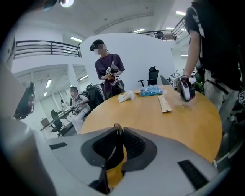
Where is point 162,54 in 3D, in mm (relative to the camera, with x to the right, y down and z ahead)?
(1558, -1689, 1617)

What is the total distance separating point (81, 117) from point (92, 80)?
6.223ft

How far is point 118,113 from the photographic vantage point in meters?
0.39

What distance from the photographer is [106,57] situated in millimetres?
799

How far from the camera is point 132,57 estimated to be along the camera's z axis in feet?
6.13

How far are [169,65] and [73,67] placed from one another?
4.08 meters

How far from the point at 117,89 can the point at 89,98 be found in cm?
102.7

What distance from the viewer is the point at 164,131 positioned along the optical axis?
171 mm

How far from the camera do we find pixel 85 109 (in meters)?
1.26

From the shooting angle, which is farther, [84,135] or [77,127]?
[77,127]

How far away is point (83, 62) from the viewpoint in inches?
90.93

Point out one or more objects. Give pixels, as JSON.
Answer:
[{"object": "calculator", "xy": [114, 149]}]

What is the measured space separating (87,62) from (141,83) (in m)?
2.64

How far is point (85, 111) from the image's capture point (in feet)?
4.06

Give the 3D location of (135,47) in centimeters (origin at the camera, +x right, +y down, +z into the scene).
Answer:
(53.0, -185.4, 170.5)

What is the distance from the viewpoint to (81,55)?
2.15 m

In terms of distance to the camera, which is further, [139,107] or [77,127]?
[77,127]

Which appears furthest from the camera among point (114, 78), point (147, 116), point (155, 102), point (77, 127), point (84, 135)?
point (77, 127)
